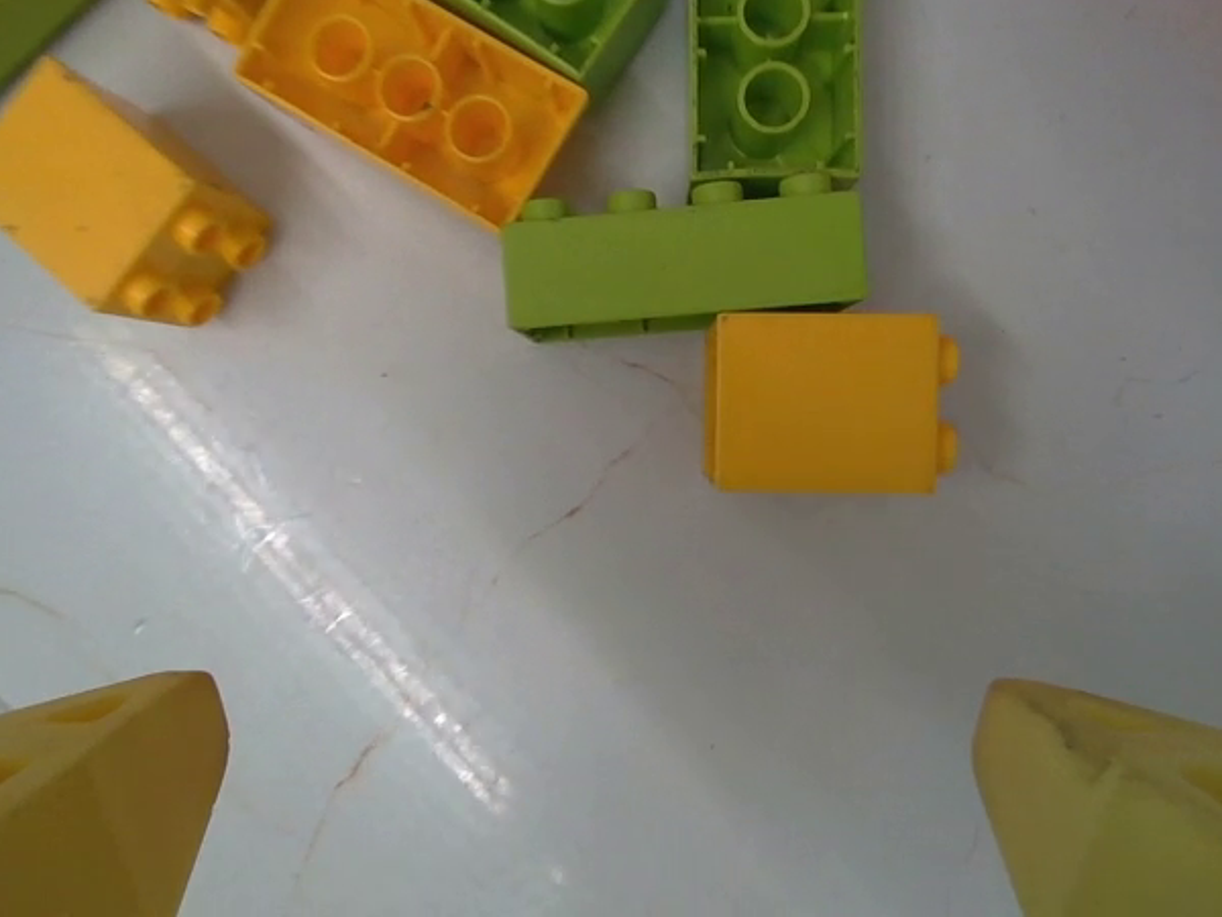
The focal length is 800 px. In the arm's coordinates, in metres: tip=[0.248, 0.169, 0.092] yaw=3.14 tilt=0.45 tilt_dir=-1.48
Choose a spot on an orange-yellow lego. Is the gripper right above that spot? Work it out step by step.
Orange-yellow lego: at (347, 49)
Spot straight below the gripper: (617, 576)
Gap right in the picture: about -0.053 m
Gap up in the picture: about 0.107 m
Picture right, in the arm's axes = (cos(yaw), sin(yaw)) = (cos(3.14), sin(3.14)) = (-1.000, 0.002)
Picture up, in the arm's axes = (-sin(yaw), cos(yaw)) = (-0.002, -1.000)
Move = gap right * picture right + gap up * picture up = -0.053 * (-1.000, 0.002) + 0.107 * (-0.002, -1.000) = (0.053, -0.107) m
Goal = tip + move = (0.248, 0.169) + (0.053, -0.107) = (0.301, 0.062) m
Length of the move = sqrt(0.053^2 + (-0.107)^2) = 0.119 m
Lined up (within 0.02 m)? 0.119 >= 0.02, so no
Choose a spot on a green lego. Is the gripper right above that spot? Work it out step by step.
Green lego: at (628, 270)
Spot straight below the gripper: (617, 576)
Gap right in the picture: about 0.002 m
Gap up in the picture: about 0.061 m
Picture right, in the arm's axes = (cos(yaw), sin(yaw)) = (cos(3.14), sin(3.14)) = (-1.000, 0.002)
Picture up, in the arm's axes = (-sin(yaw), cos(yaw)) = (-0.002, -1.000)
Move = gap right * picture right + gap up * picture up = 0.002 * (-1.000, 0.002) + 0.061 * (-0.002, -1.000) = (-0.002, -0.061) m
Goal = tip + move = (0.248, 0.169) + (-0.002, -0.061) = (0.246, 0.108) m
Length of the move = sqrt((-0.002)^2 + (-0.061)^2) = 0.061 m
Lined up (within 0.02 m)? 0.061 >= 0.02, so no
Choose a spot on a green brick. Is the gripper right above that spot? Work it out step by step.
Green brick: at (579, 5)
Spot straight below the gripper: (617, 576)
Gap right in the picture: about -0.007 m
Gap up in the picture: about 0.112 m
Picture right, in the arm's axes = (cos(yaw), sin(yaw)) = (cos(3.14), sin(3.14)) = (-1.000, 0.002)
Picture up, in the arm's axes = (-sin(yaw), cos(yaw)) = (-0.002, -1.000)
Move = gap right * picture right + gap up * picture up = -0.007 * (-1.000, 0.002) + 0.112 * (-0.002, -1.000) = (0.007, -0.112) m
Goal = tip + move = (0.248, 0.169) + (0.007, -0.112) = (0.255, 0.057) m
Length of the move = sqrt(0.007^2 + (-0.112)^2) = 0.112 m
Lined up (within 0.02 m)? 0.112 >= 0.02, so no
